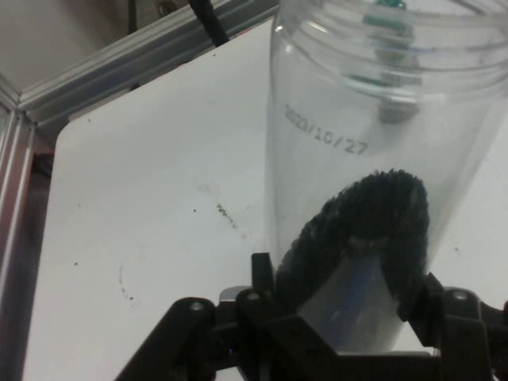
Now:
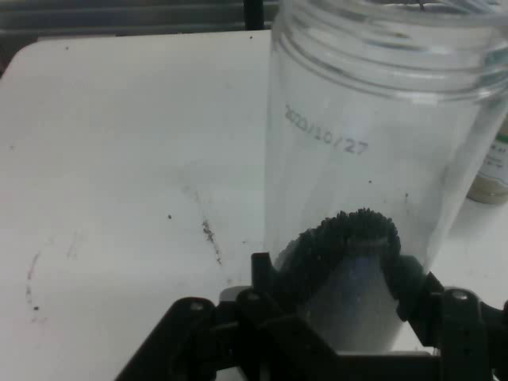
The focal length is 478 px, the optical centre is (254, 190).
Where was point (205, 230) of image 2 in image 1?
[220, 211]
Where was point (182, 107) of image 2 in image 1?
[182, 130]
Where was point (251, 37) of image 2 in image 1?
[216, 55]
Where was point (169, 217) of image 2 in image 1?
[194, 210]
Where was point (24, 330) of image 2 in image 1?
[128, 314]
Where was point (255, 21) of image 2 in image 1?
[217, 35]
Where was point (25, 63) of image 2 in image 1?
[66, 143]
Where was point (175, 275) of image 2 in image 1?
[210, 247]
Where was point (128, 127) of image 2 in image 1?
[150, 160]
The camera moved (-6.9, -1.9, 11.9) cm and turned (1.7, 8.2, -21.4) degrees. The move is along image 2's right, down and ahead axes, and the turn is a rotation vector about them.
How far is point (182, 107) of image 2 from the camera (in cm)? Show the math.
Match in image 1: (182, 130)
Lens distortion: small
Without the rotation = (182, 130) rotated by (-1.7, -8.2, 21.4) degrees = (137, 107)
Disparity in x = 137 - 182 = -45 px
Pixels from centre = 137 - 254 = -117 px
Depth = (focal length * move right - pixels from centre * move ahead) / disparity = (478 * (-6.9) - (-117) * 11.9) / (-45) = (-3298.2 - (-1392.3)) / (-45) = -1905.9 / (-45) = 42.4 cm
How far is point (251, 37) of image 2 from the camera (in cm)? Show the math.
Match in image 1: (216, 55)
Lens distortion: small
Without the rotation = (216, 55) rotated by (-1.7, -8.2, 21.4) degrees = (198, 51)
Disparity in x = 198 - 251 = -53 px
Pixels from centre = 198 - 254 = -56 px
Depth = (focal length * move right - pixels from centre * move ahead) / disparity = (478 * (-6.9) - (-56) * 11.9) / (-53) = (-3298.2 - (-666.4)) / (-53) = -2631.8 / (-53) = 49.7 cm
